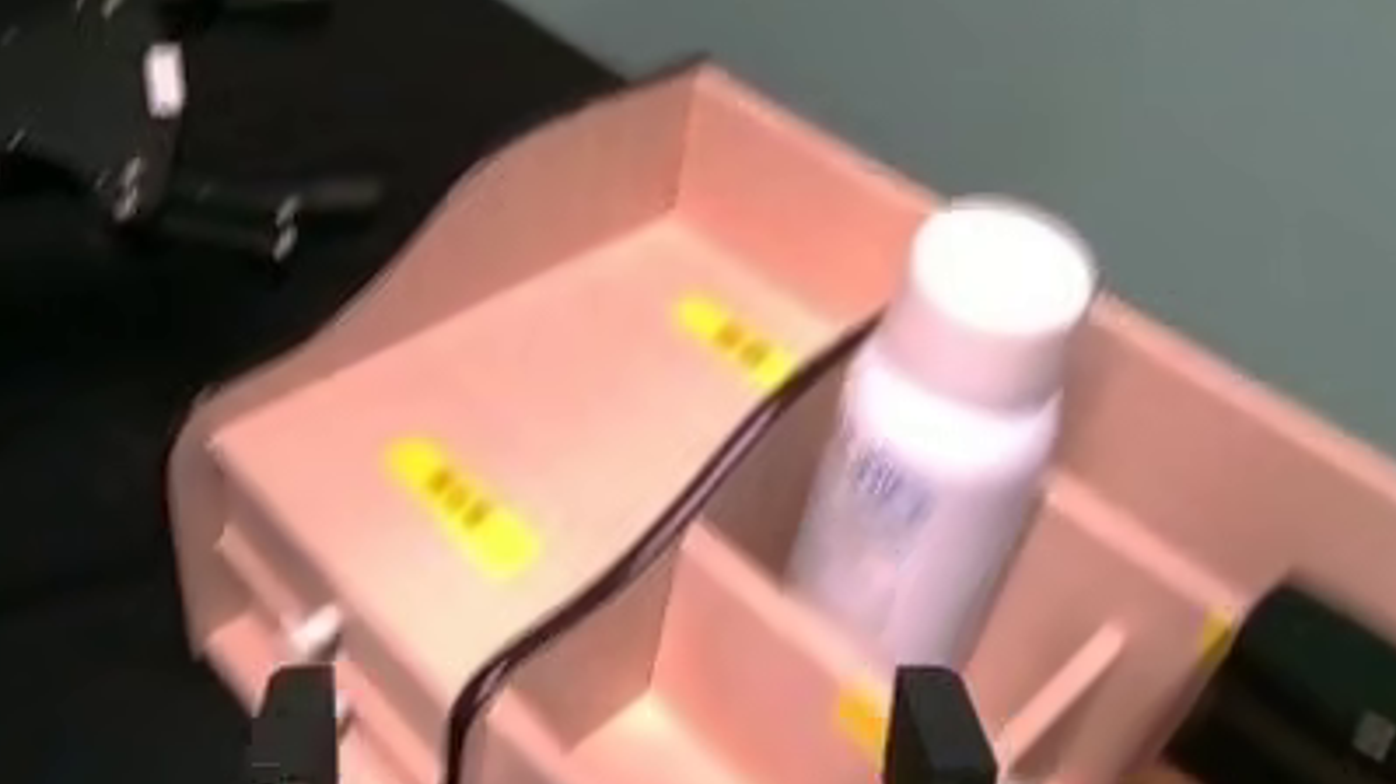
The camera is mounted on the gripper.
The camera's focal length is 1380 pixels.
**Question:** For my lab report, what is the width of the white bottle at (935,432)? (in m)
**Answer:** It's about 0.041 m across.

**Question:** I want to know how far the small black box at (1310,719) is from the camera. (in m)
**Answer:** The small black box at (1310,719) sits about 0.241 m away.

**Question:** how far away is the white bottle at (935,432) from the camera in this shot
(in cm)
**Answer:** Somewhere near 26.5 cm.

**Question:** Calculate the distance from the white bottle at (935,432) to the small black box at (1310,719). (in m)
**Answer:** Looks like 0.080 m.

